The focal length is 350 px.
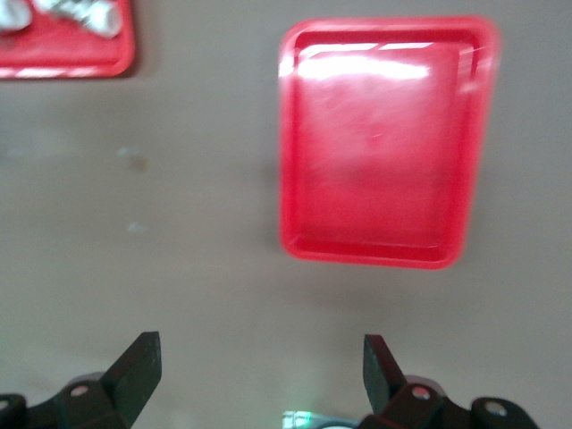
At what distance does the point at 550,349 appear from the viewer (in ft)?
1.779

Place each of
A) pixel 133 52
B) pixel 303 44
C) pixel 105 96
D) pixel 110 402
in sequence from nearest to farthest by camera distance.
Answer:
pixel 110 402 < pixel 303 44 < pixel 133 52 < pixel 105 96

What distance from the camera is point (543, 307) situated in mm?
524

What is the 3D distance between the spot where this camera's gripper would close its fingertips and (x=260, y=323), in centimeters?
47.6

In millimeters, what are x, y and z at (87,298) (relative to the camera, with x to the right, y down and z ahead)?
(-391, 160, 667)

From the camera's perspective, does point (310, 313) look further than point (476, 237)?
Yes

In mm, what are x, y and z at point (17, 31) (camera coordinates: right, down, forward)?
(-416, -283, 528)

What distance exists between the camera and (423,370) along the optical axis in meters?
0.592

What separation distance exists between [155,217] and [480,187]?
51.1cm

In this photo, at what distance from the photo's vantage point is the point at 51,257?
653 mm

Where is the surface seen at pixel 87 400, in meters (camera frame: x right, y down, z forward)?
(-0.059, 0.055, 0.101)

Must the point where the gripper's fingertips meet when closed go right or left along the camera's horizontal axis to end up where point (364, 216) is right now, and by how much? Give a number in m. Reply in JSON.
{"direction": "right", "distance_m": 0.126}

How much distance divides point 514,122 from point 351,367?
46.5 cm

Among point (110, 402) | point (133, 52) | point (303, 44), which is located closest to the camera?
point (110, 402)

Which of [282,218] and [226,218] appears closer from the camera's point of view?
[282,218]

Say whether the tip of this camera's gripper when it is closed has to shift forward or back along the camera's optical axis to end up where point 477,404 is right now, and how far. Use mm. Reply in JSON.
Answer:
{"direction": "back", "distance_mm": 65}

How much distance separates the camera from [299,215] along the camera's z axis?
54.3cm

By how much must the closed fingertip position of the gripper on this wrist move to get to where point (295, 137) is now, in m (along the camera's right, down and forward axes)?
(0.021, -0.173, 0.335)

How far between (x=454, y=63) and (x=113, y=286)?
2.200 feet

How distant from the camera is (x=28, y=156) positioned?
59.6cm

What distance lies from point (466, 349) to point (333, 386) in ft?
0.783

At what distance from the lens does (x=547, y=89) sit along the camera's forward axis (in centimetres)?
44.0

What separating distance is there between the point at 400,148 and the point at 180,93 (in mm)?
335

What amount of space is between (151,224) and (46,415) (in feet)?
1.717

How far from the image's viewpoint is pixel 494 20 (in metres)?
0.427

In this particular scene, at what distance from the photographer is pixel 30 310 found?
0.702 metres

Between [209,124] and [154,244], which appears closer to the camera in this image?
[209,124]
